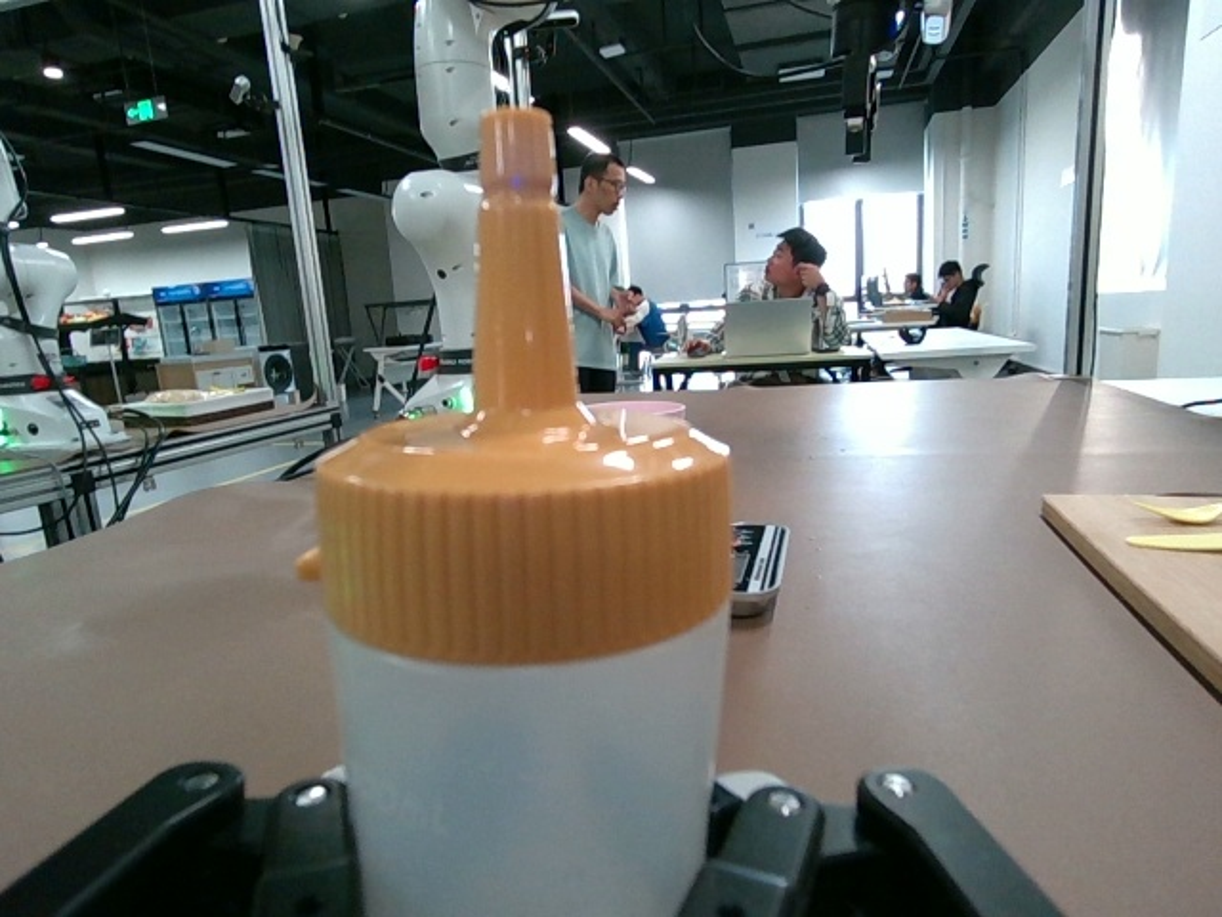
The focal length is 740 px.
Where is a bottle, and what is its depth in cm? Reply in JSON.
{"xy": [520, 572], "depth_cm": 7.4}
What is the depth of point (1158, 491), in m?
0.66
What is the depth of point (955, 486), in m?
0.73
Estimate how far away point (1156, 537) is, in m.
0.48
